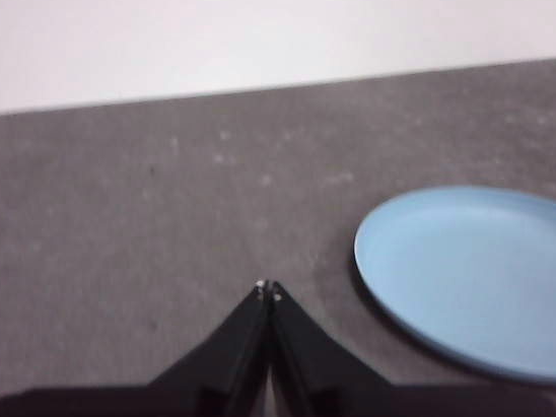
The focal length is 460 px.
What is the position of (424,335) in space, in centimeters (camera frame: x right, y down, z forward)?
(8.6, 7.4, 27.3)

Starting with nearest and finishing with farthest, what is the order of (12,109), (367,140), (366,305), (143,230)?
(366,305)
(143,230)
(367,140)
(12,109)

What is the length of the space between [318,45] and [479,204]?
48.0cm

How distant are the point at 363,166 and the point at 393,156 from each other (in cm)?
4.5

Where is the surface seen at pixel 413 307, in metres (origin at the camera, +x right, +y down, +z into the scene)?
(0.091, 0.067, 0.314)

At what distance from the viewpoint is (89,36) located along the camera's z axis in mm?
691

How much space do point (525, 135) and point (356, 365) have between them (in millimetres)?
591

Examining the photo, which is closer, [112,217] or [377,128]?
[112,217]

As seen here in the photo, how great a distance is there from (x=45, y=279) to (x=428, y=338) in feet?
0.92

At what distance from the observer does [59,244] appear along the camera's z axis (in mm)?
394

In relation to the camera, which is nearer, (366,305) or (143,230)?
(366,305)

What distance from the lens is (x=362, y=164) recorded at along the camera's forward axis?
0.52 m

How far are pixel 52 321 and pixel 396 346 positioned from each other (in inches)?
9.04

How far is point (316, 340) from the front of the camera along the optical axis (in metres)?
0.10

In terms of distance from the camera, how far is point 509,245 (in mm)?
373

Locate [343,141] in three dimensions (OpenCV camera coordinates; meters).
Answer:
(0.082, -0.084, 0.580)

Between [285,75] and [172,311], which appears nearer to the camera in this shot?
[172,311]

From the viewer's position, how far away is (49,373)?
27.7 cm

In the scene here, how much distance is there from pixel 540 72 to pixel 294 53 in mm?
438

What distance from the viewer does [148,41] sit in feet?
2.35

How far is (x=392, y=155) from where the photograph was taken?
0.54m

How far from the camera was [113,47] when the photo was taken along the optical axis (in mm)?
707

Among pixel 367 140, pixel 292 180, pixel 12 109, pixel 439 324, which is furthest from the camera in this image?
pixel 12 109
